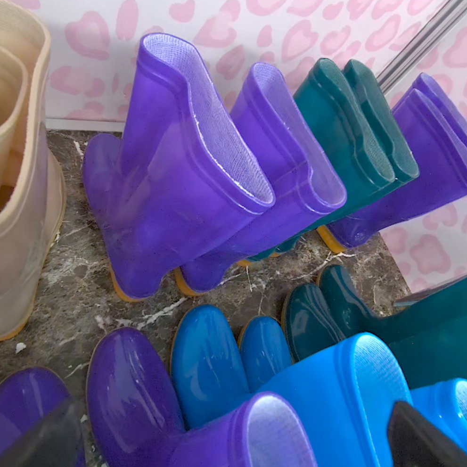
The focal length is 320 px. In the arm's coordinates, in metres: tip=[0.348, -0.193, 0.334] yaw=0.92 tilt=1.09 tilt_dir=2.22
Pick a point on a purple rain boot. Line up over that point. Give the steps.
Purple rain boot: at (176, 186)
Going straight down, the gripper lands at: (94, 439)
Gap right in the image ~ 0.001 m
Gap up in the image ~ 0.154 m
Image right, in the arm's axes = (cos(yaw), sin(yaw)) = (cos(0.92), sin(0.92)) = (0.606, 0.796)
Image up, in the arm's axes = (-sin(yaw), cos(yaw)) = (-0.796, 0.606)
Move = gap right * image right + gap up * image up = 0.001 * (0.606, 0.796) + 0.154 * (-0.796, 0.606) = (-0.122, 0.094) m
Goal = tip + move = (0.348, -0.193) + (-0.122, 0.094) = (0.226, -0.099) m
Distance to move = sqrt((-0.122)**2 + 0.094**2) = 0.154 m
Already lined up (within 0.02 m)? 0.154 >= 0.02, so no
